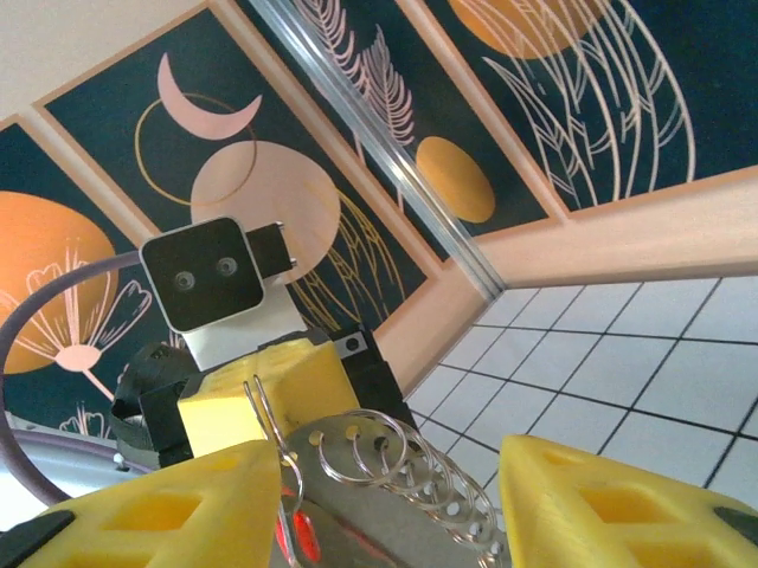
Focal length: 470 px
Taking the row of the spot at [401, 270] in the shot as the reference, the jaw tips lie below it.
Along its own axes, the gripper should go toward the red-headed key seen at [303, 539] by 2.0 cm left and 2.8 cm down.
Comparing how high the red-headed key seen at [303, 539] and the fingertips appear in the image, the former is lower.
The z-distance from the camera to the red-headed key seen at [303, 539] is 10.8 cm.
